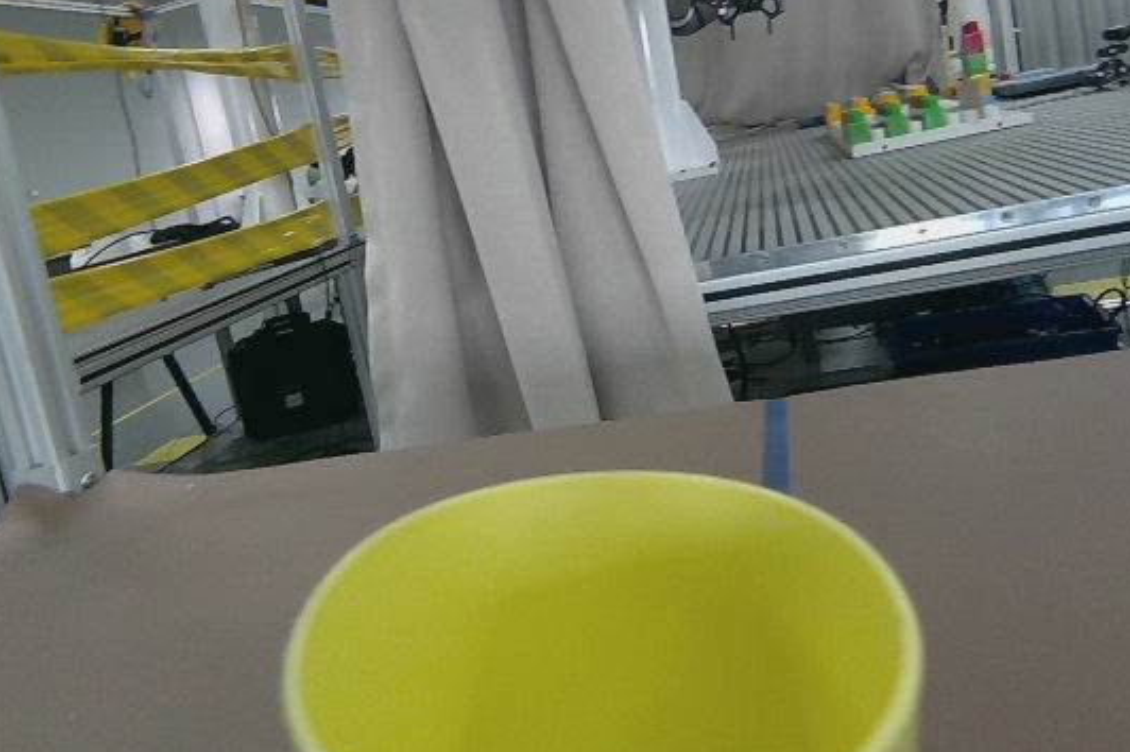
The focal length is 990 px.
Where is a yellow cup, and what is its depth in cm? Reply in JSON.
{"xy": [769, 621], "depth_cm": 14.4}
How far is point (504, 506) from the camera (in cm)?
15.9
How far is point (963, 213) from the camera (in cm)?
101.2
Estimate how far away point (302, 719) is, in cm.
11.8
